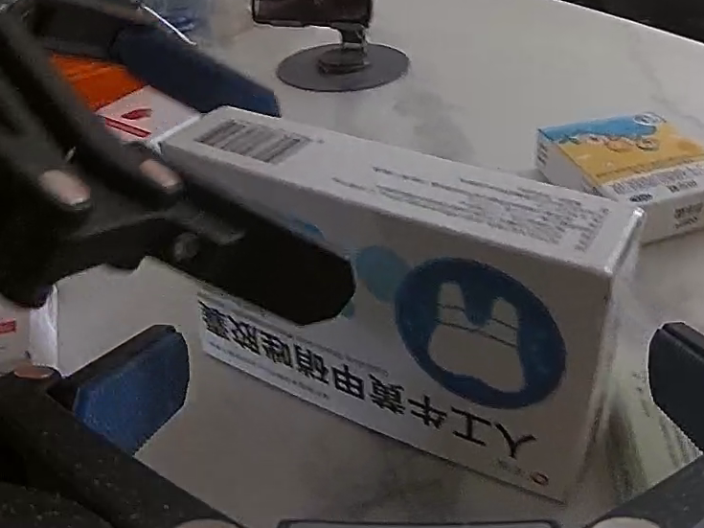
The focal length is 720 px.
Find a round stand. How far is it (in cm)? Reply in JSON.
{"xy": [355, 65], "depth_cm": 46.5}
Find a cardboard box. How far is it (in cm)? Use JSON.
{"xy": [472, 342], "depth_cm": 17.1}
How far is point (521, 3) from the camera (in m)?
0.60
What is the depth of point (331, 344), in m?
0.20
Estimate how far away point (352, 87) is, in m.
0.44
